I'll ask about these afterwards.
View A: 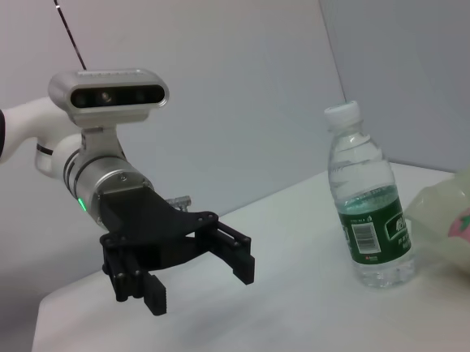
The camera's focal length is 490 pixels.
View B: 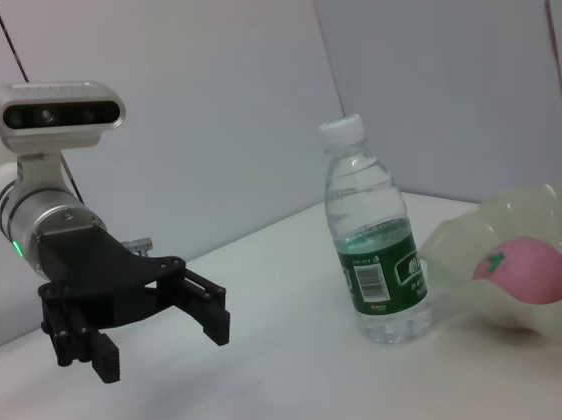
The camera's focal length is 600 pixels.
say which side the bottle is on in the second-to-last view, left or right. right
